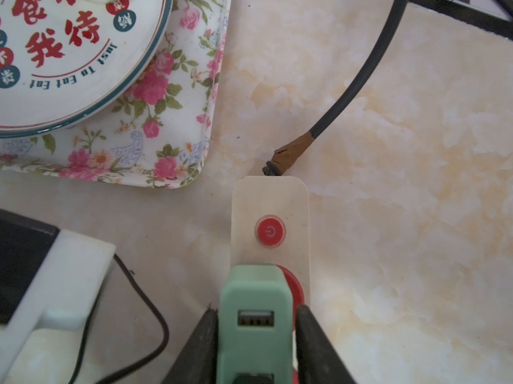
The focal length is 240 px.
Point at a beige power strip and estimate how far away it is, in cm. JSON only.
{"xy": [268, 199], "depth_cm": 14.3}
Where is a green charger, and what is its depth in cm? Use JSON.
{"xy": [254, 342], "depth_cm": 8.1}
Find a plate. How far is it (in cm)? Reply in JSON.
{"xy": [132, 57], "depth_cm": 17.2}
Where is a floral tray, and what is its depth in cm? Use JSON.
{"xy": [161, 156], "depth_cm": 17.5}
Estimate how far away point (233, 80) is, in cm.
18.9
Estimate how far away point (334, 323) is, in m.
0.158
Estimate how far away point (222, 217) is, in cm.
17.0
